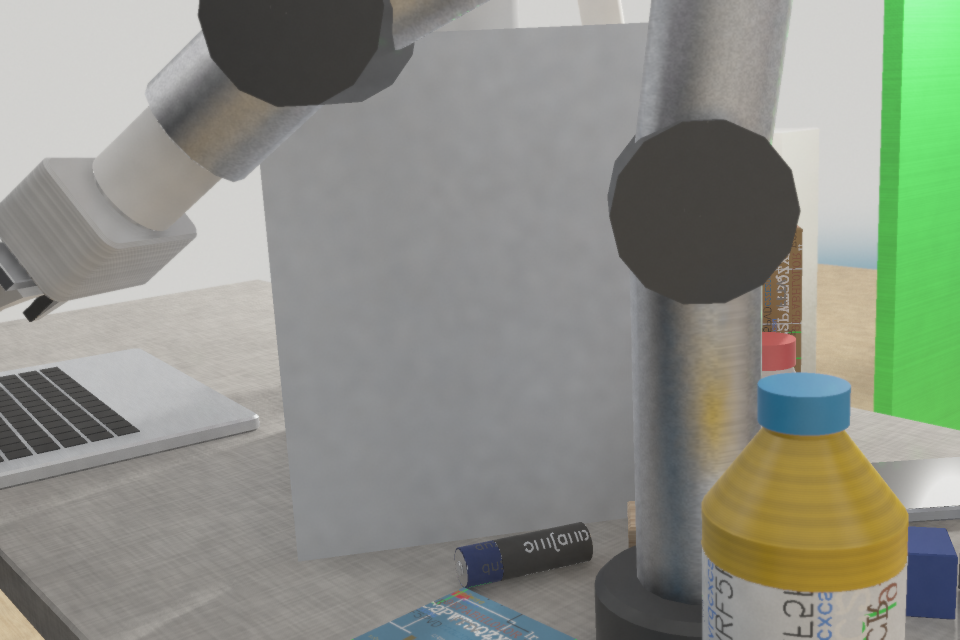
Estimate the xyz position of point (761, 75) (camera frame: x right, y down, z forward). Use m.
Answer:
(0.105, -0.091, 0.394)

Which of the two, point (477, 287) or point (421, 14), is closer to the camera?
point (421, 14)

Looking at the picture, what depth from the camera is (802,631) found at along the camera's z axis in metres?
0.339

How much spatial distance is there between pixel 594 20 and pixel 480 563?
0.725 m

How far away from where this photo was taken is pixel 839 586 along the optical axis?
1.096ft

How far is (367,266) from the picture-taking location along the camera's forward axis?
1.826 ft

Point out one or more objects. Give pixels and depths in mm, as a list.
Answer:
- bottle [803, 527]: 335 mm

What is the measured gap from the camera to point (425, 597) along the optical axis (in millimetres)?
532

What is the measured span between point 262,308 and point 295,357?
30.08 inches

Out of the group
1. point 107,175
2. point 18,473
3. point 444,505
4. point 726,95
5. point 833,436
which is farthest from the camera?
point 18,473

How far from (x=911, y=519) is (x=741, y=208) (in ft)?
0.940

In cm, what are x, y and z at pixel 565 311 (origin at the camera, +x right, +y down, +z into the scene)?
(4.7, -0.5, 58.3)

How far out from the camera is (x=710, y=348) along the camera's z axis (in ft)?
1.357

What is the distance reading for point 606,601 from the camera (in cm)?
45.0

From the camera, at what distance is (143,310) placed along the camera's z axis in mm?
1332

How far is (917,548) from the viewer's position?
485 mm

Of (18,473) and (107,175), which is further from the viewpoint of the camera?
(18,473)

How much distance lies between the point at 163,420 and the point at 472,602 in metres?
0.486
